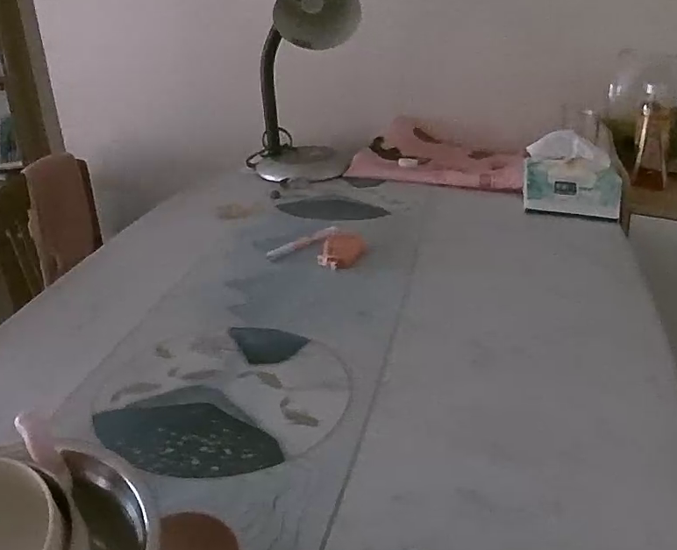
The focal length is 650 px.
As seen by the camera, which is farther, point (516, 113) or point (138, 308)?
point (516, 113)

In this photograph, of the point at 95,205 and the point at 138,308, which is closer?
the point at 138,308

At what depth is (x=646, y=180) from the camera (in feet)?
3.55

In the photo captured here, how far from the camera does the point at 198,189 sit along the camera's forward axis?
1.21 meters

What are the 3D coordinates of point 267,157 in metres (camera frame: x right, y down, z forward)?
(-0.133, -0.235, 1.283)

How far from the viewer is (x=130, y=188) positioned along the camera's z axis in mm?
1612

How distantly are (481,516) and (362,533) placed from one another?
9.1 cm

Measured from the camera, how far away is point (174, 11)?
1397 millimetres

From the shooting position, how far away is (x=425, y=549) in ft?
1.41

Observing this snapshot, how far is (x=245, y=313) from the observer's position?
2.463ft

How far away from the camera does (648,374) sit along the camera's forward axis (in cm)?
62.2

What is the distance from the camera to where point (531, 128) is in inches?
52.79

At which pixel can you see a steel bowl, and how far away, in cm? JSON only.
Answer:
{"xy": [114, 509], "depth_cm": 33.5}

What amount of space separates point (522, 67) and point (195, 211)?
74.6 centimetres

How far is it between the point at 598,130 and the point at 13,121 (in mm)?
2866

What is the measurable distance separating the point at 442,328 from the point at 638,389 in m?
0.22

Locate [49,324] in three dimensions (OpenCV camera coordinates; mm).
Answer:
(-357, 55, 755)

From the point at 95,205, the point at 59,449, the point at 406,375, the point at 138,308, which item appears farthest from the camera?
the point at 95,205
